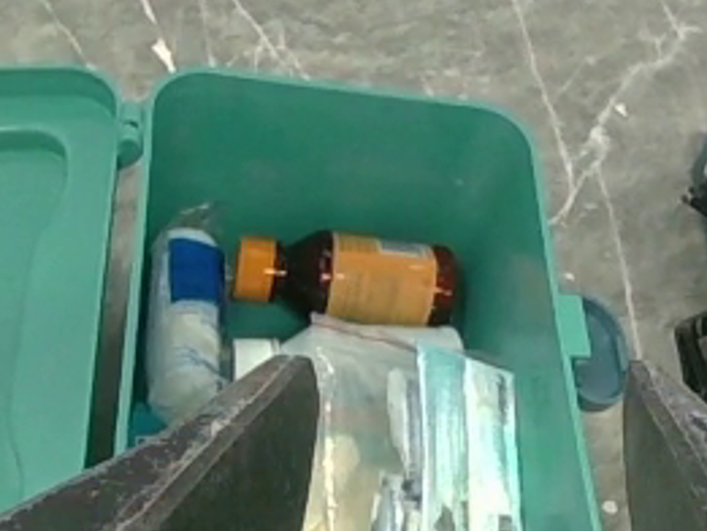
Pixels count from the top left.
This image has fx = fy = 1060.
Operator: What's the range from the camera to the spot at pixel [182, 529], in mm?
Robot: 92 millimetres, roughly.
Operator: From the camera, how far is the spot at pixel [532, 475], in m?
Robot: The camera is 0.399 metres from the spot at pixel [532, 475].
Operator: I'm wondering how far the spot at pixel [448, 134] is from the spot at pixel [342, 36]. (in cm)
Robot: Looks like 19.4 centimetres.
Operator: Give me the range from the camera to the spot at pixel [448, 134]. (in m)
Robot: I'd say 0.459 metres.
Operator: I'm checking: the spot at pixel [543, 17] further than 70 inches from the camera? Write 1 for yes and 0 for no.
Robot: 0
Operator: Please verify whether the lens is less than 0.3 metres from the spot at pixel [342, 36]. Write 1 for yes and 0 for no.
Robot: 0
